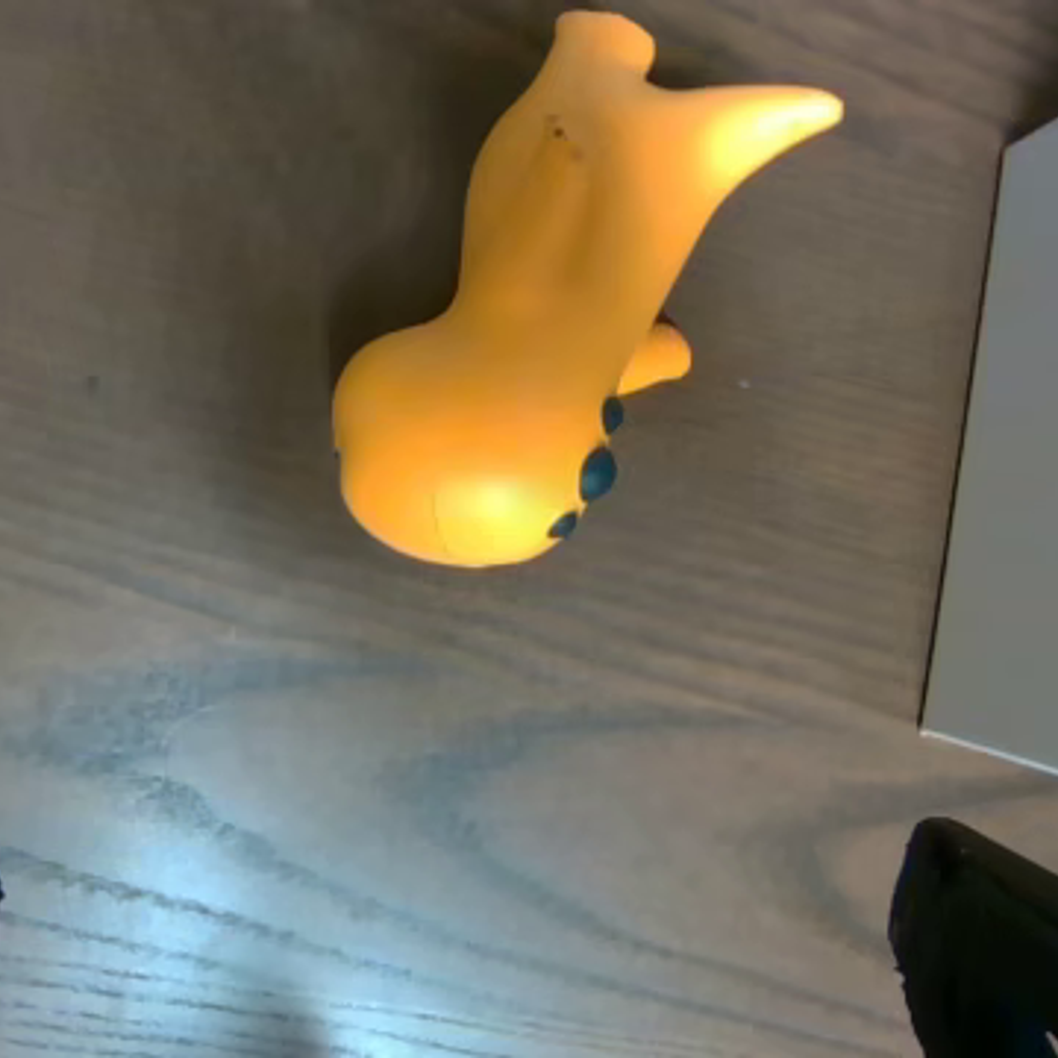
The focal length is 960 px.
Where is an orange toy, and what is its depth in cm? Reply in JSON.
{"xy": [477, 395], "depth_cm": 21.4}
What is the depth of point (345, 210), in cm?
27.4
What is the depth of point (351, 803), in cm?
27.1
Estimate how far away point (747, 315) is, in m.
0.288
